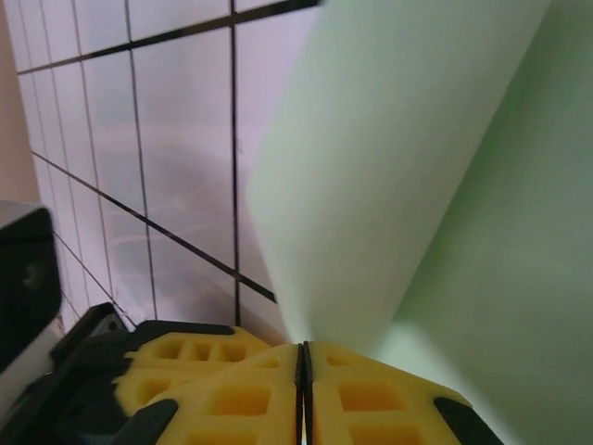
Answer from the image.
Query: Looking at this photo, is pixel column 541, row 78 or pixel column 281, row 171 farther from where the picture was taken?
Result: Pixel column 281, row 171 is farther.
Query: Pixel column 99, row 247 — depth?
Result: Looks like 32.8 cm.
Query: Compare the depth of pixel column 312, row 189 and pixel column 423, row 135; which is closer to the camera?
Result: pixel column 423, row 135
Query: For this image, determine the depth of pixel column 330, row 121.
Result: 10.3 cm or so.
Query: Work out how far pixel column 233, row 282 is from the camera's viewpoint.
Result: Estimated at 16.4 cm.
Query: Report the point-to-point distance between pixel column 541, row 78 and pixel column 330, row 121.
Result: The distance is about 5.1 cm.
